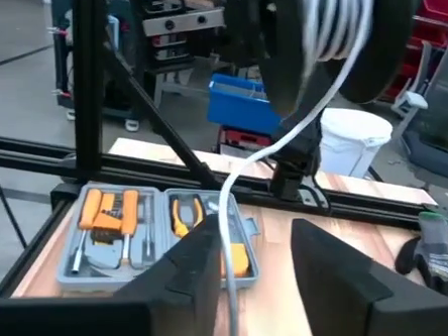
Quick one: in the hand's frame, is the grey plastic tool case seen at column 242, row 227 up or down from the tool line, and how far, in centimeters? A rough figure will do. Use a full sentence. The TCP, moving up or down in the end effector's frame to center on the grey plastic tool case seen at column 242, row 227, needs to go 19 centimetres down.
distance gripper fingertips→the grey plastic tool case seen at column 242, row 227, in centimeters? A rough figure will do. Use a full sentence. Right now, the grey plastic tool case seen at column 242, row 227 is 39 centimetres from the gripper tips.
